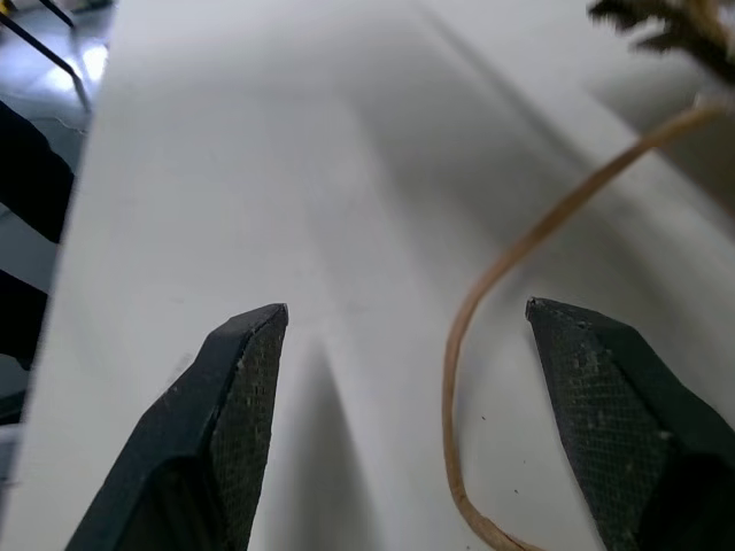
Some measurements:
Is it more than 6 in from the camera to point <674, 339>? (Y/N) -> N
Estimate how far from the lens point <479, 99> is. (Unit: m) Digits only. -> 0.176
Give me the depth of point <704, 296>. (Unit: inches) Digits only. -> 4.4
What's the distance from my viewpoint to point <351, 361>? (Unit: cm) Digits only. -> 11.7
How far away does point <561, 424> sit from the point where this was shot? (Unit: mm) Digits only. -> 90
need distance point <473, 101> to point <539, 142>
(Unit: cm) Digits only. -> 3.5
